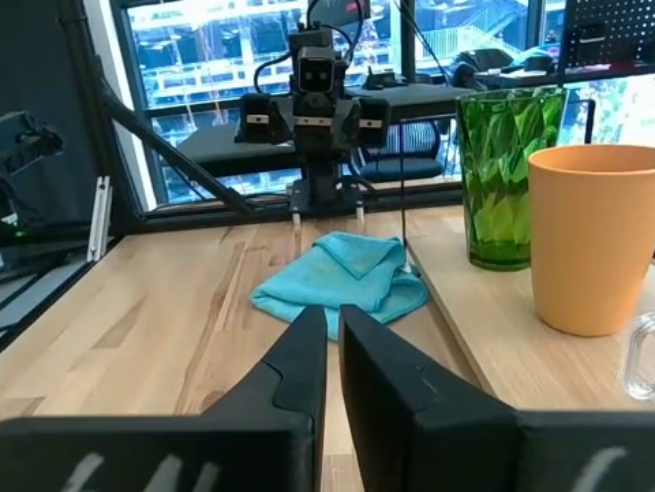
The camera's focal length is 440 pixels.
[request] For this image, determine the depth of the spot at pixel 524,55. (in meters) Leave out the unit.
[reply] 2.809
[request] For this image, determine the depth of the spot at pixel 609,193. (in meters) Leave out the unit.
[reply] 0.275
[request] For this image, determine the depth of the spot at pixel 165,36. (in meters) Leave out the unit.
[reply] 3.748
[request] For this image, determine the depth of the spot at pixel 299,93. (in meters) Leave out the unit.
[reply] 0.564
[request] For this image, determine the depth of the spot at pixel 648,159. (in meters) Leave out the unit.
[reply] 0.313
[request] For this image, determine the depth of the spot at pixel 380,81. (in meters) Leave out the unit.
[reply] 1.494
